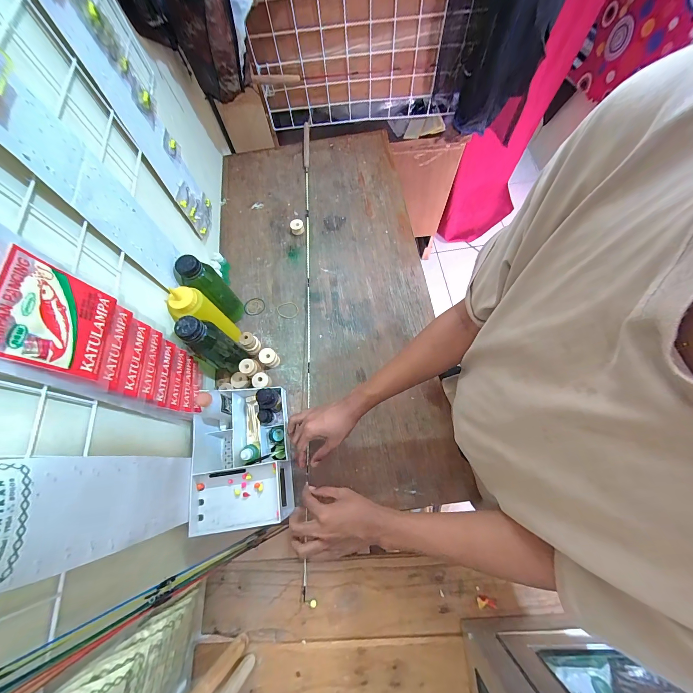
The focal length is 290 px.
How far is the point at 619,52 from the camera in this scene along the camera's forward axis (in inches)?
45.70

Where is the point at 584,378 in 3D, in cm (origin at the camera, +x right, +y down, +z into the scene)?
(17.7, 2.4, 21.9)

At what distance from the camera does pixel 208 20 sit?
0.540 metres

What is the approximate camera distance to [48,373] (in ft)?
0.897

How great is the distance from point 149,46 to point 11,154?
1.560 ft

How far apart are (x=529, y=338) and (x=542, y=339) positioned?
1.4cm

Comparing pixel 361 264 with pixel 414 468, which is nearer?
pixel 414 468

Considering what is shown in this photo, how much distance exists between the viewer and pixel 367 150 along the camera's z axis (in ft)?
2.779

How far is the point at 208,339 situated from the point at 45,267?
24.5 centimetres

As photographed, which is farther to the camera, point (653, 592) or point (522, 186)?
point (522, 186)

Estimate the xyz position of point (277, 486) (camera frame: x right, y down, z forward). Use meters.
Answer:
(-0.114, 0.230, 0.482)

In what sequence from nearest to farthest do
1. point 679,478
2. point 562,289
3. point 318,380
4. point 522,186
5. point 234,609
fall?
point 679,478 → point 562,289 → point 234,609 → point 318,380 → point 522,186

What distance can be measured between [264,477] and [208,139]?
33.99 inches

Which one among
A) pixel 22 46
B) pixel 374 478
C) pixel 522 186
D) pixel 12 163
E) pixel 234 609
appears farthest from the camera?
pixel 522 186

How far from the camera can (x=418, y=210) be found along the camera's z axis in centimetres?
123.1

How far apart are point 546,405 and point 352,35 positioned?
3.197 feet

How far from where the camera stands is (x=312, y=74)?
801 millimetres

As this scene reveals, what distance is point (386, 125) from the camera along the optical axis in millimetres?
939

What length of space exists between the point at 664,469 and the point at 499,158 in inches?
71.71

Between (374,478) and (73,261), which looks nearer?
(73,261)

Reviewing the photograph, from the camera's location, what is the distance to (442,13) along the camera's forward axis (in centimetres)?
70.2

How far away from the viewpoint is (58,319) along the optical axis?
0.283m

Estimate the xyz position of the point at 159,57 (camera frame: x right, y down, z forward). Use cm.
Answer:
(-36.4, -56.4, 57.2)
